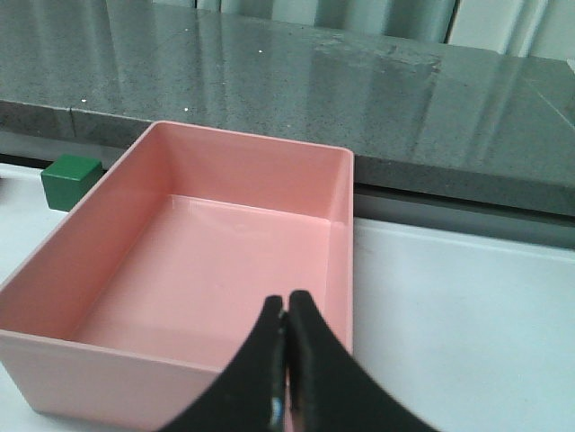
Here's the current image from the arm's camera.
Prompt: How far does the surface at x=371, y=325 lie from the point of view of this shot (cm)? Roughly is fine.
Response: 44 cm

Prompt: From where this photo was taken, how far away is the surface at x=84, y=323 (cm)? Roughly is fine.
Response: 40 cm

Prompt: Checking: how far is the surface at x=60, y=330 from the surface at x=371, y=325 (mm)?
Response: 282 mm

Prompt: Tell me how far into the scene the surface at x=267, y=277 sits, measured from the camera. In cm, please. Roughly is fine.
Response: 47 cm

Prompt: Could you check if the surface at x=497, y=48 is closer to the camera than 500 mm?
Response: no

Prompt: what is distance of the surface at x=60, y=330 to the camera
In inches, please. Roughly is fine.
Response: 15 in

